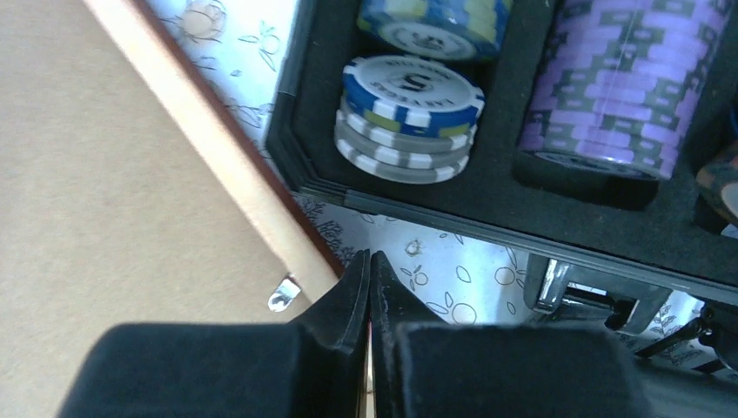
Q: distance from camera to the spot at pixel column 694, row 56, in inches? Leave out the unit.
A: 3.3
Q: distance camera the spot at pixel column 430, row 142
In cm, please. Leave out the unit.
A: 9.6
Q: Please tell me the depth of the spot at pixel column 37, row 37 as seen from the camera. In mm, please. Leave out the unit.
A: 149
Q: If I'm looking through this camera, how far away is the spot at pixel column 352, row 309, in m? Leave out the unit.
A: 0.087
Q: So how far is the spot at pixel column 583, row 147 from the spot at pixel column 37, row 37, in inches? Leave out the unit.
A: 7.9
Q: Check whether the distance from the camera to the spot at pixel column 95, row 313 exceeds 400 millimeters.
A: No.
